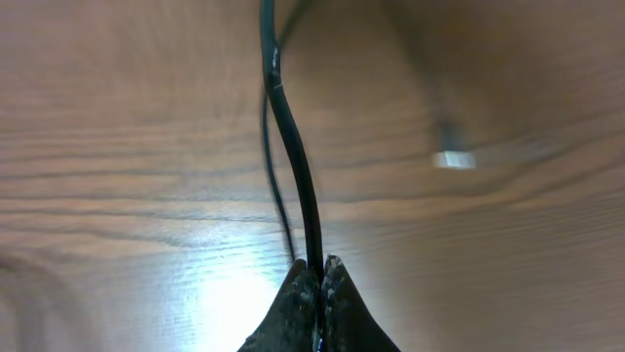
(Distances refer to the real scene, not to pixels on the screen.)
distance from the spot at pixel column 606, row 235 to the spot at pixel column 400, row 301? Answer in a sentence.
It comes to 174 millimeters.
Need depth of the blurred small plug from the camera. Tell me briefly.
Around 235 millimeters.
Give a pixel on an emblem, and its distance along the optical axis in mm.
This photo doesn't show any emblem.
